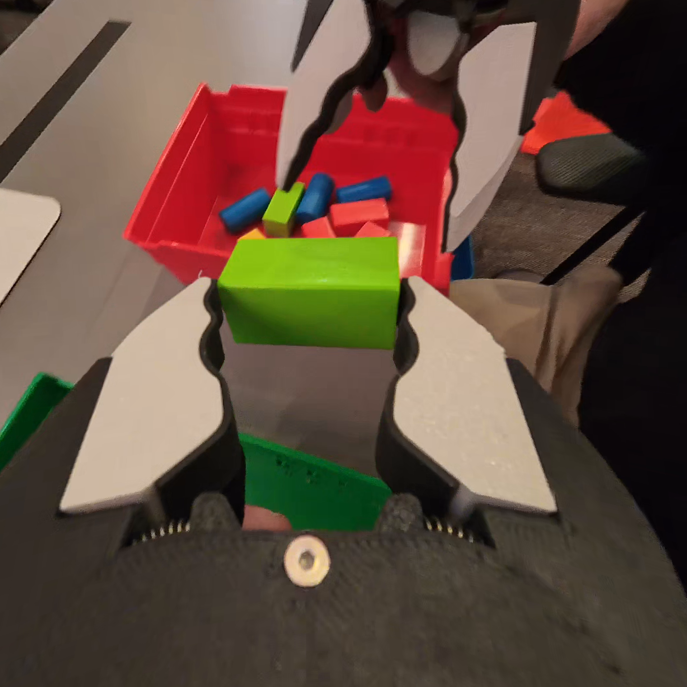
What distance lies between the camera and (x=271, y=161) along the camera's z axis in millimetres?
440

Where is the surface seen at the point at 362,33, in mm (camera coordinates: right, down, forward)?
(8, -141, 153)

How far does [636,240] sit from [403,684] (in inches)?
22.96

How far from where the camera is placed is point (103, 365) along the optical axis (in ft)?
0.27

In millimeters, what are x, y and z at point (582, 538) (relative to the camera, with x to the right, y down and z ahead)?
(35, 29, 62)

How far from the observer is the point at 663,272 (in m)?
0.33

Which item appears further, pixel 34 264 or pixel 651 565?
pixel 34 264

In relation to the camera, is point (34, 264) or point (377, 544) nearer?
point (377, 544)

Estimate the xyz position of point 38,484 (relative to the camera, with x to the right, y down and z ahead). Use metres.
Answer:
(-0.052, 0.024, 0.060)

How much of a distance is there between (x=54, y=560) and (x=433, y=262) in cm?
35.1

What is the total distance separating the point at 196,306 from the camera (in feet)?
0.34

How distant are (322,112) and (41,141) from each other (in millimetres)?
553

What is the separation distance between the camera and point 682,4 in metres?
0.21

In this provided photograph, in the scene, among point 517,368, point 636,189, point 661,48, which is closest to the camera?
point 517,368

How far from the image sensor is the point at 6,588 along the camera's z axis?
4.9 centimetres

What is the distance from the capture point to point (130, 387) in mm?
78

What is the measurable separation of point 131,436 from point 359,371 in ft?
1.00

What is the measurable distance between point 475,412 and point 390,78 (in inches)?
23.28

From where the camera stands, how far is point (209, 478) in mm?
71

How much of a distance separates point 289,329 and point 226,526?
8.0 centimetres

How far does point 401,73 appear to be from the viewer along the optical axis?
0.642ft

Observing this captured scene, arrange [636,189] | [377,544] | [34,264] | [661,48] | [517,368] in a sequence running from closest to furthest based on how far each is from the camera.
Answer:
1. [377,544]
2. [517,368]
3. [661,48]
4. [636,189]
5. [34,264]

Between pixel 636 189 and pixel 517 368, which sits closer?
pixel 517 368
